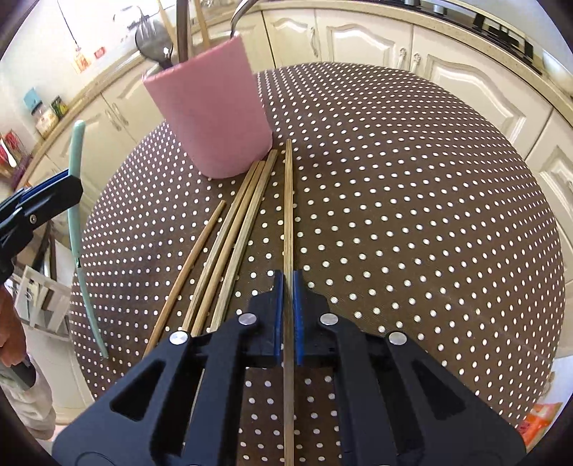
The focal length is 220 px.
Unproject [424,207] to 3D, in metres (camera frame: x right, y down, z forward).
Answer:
(0.101, -0.010, 0.141)

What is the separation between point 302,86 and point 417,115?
14.9cm

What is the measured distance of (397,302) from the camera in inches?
4.52

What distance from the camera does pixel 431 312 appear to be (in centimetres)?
10.7

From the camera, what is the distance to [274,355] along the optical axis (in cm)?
6.2

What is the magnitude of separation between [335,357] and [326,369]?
0.058 metres

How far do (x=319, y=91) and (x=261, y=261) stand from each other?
0.214m

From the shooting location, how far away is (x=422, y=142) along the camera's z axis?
170 millimetres

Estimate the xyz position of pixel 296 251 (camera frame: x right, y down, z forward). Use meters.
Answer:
(0.006, 0.019, 0.143)

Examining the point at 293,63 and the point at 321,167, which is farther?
the point at 293,63

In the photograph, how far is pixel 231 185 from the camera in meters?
0.180

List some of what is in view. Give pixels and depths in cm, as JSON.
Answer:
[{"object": "cup", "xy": [211, 111], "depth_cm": 13.1}, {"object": "single wooden chopstick", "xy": [288, 215], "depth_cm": 15.3}]

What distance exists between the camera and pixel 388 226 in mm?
139

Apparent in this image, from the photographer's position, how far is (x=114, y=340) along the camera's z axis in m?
0.124

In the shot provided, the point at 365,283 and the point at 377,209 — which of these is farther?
the point at 377,209

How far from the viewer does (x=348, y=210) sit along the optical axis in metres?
0.151

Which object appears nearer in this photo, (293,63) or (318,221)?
(318,221)

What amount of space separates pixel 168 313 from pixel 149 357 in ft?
0.304
